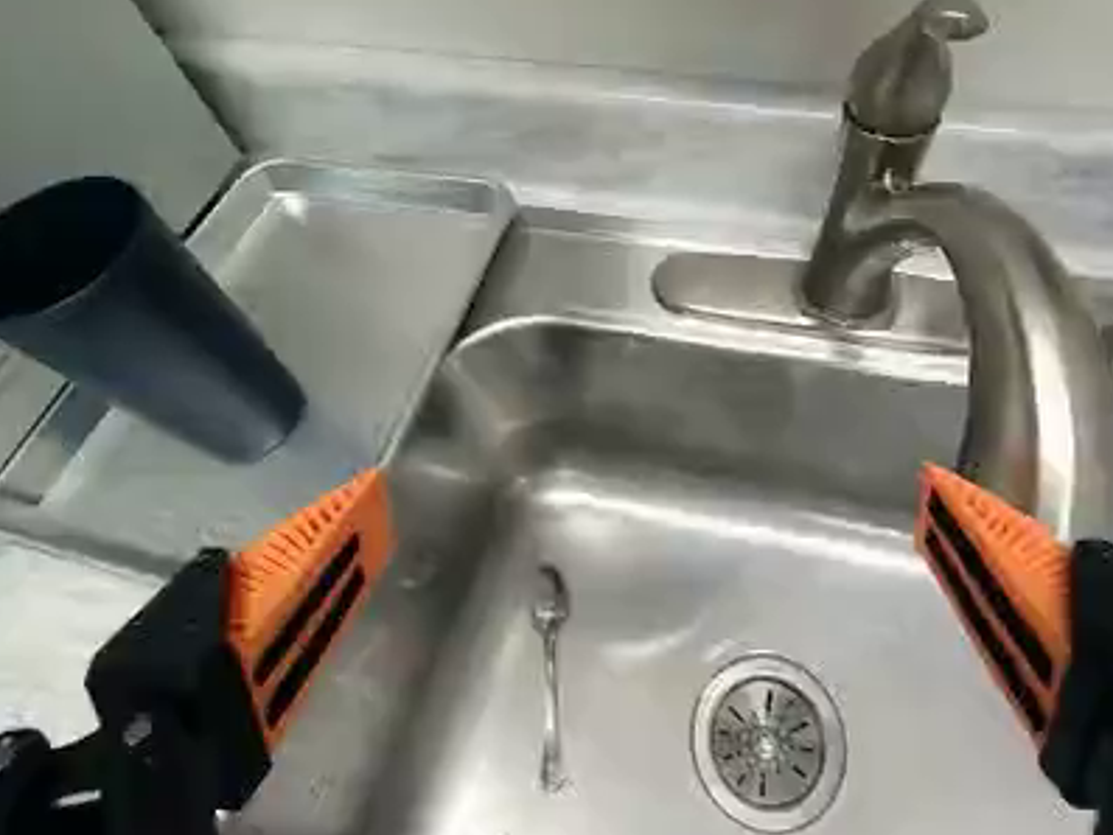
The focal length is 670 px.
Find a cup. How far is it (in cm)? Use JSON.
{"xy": [82, 236], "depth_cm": 33.8}
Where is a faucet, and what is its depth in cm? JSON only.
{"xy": [1049, 446], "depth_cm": 19.8}
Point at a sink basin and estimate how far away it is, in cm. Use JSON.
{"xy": [713, 474], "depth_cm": 57.6}
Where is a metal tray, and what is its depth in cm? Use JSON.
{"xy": [357, 264], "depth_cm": 51.9}
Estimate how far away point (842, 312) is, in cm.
42.8
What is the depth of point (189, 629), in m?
0.117
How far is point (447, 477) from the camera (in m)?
0.502
